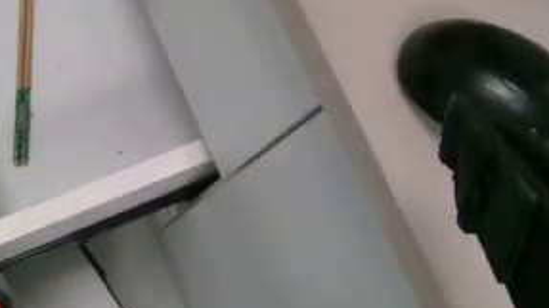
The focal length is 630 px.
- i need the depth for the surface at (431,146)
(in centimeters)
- 20.0 cm, roughly.
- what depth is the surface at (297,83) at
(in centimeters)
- I'd estimate 23.8 cm.
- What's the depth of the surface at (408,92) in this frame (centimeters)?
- Around 19.9 cm.
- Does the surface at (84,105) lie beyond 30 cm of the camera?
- yes
